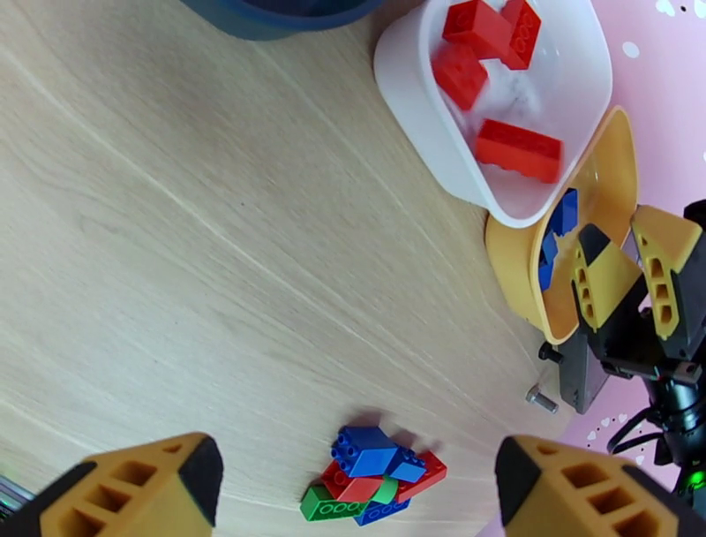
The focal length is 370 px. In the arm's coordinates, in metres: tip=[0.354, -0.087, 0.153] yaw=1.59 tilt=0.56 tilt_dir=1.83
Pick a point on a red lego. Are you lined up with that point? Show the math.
Red lego: at (525, 152)
Where the gripper would land: (228, 284)
Error right in the picture ≈ 0.187 m
Error up in the picture ≈ 0.079 m
Picture right, in the arm's axes = (cos(yaw), sin(yaw)) = (cos(1.59), sin(1.59)) = (-0.019, 1.000)
Picture up, in the arm's axes = (-sin(yaw), cos(yaw)) = (-1.000, -0.019)
Move = error right × picture right + error up × picture up = 0.187 × (-0.019, 1.000) + 0.079 × (-1.000, -0.019) = (-0.083, 0.185) m
Target = tip + move = (0.354, -0.087) + (-0.083, 0.185) = (0.271, 0.098) m
Distance to move = √((-0.083)² + 0.185²) = 0.203 m
Lined up (within 0.02 m)? 0.203 ≥ 0.02, so no
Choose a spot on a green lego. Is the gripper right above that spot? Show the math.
Green lego: at (319, 506)
Where the gripper would land: (228, 284)
Error right in the picture ≈ 0.038 m
Error up in the picture ≈ -0.216 m
Picture right, in the arm's axes = (cos(yaw), sin(yaw)) = (cos(1.59), sin(1.59)) = (-0.019, 1.000)
Picture up, in the arm's axes = (-sin(yaw), cos(yaw)) = (-1.000, -0.019)
Move = error right × picture right + error up × picture up = 0.038 × (-0.019, 1.000) + (-0.216) × (-1.000, -0.019) = (0.215, 0.042) m
Target = tip + move = (0.354, -0.087) + (0.215, 0.042) = (0.569, -0.045) m
Distance to move = √(0.215² + 0.042²) = 0.219 m
Lined up (within 0.02 m)? 0.219 ≥ 0.02, so no
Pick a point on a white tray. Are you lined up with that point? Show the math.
White tray: at (559, 97)
Where the gripper would land: (228, 284)
Error right in the picture ≈ 0.296 m
Error up in the picture ≈ 0.141 m
Picture right, in the arm's axes = (cos(yaw), sin(yaw)) = (cos(1.59), sin(1.59)) = (-0.019, 1.000)
Picture up, in the arm's axes = (-sin(yaw), cos(yaw)) = (-1.000, -0.019)
Move = error right × picture right + error up × picture up = 0.296 × (-0.019, 1.000) + 0.141 × (-1.000, -0.019) = (-0.147, 0.293) m
Target = tip + move = (0.354, -0.087) + (-0.147, 0.293) = (0.207, 0.206) m
Distance to move = √((-0.147)² + 0.293²) = 0.328 m
Lined up (within 0.02 m)? 0.328 ≥ 0.02, so no
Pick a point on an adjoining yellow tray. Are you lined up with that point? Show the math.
Adjoining yellow tray: at (604, 179)
Where the gripper would land: (228, 284)
Error right in the picture ≈ 0.428 m
Error up in the picture ≈ 0.064 m
Picture right, in the arm's axes = (cos(yaw), sin(yaw)) = (cos(1.59), sin(1.59)) = (-0.019, 1.000)
Picture up, in the arm's axes = (-sin(yaw), cos(yaw)) = (-1.000, -0.019)
Move = error right × picture right + error up × picture up = 0.428 × (-0.019, 1.000) + 0.064 × (-1.000, -0.019) = (-0.072, 0.427) m
Target = tip + move = (0.354, -0.087) + (-0.072, 0.427) = (0.282, 0.340) m
Distance to move = √((-0.072)² + 0.427²) = 0.433 m
Lined up (within 0.02 m)? 0.433 ≥ 0.02, so no
